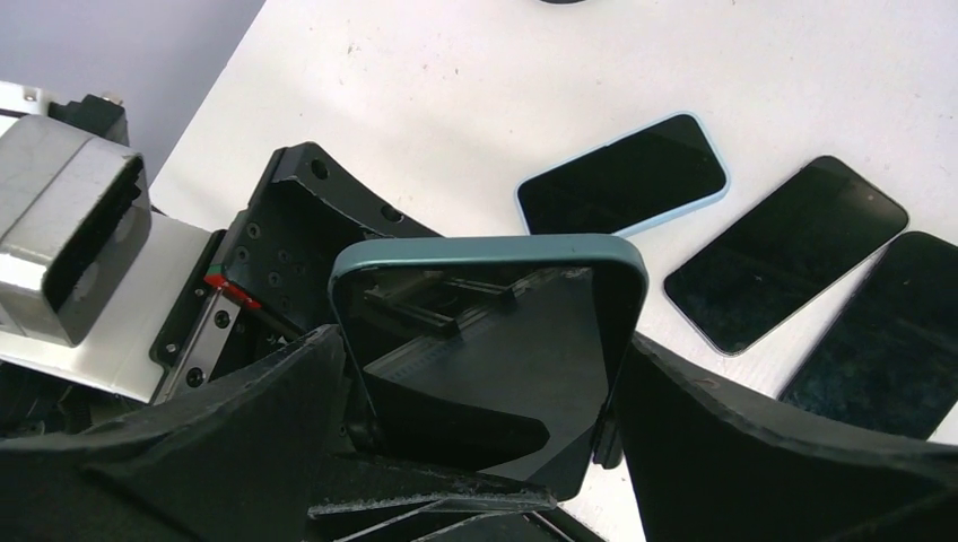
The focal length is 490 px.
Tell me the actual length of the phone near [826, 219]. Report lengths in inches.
I'd say 5.8 inches.

